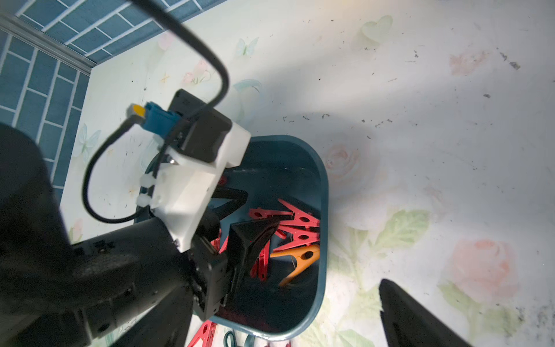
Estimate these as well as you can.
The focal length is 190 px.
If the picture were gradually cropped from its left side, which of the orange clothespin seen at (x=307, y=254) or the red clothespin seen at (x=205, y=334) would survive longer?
the orange clothespin
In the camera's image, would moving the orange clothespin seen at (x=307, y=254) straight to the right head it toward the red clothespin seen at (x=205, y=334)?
no
